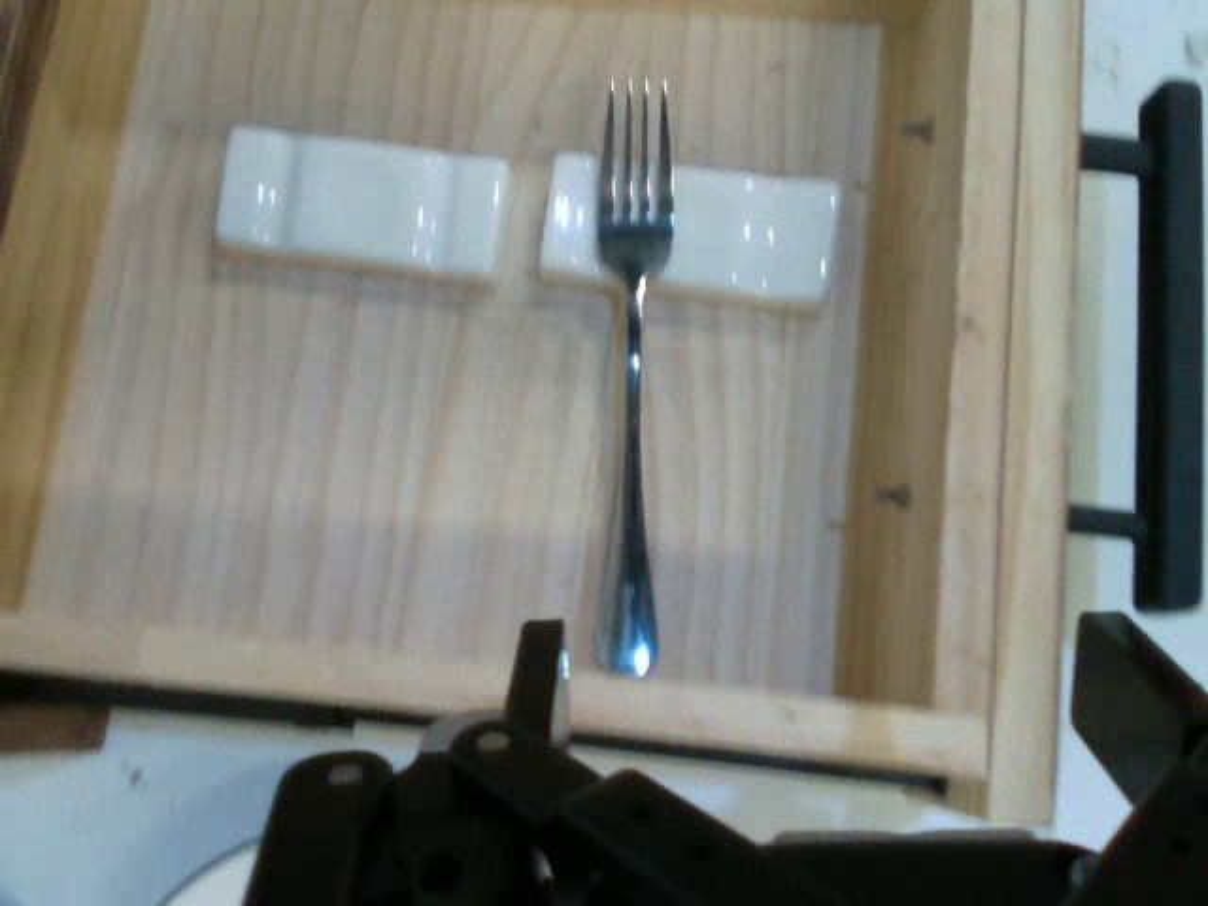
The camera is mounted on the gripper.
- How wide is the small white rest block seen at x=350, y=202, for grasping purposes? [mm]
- Close to 45 millimeters.
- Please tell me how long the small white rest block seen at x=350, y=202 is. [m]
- Somewhere around 0.103 meters.
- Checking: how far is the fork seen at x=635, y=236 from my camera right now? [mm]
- That's 398 millimeters.
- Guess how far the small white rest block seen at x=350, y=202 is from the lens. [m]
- Somewhere near 0.414 meters.
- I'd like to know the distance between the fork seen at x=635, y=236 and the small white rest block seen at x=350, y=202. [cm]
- About 10.5 centimeters apart.
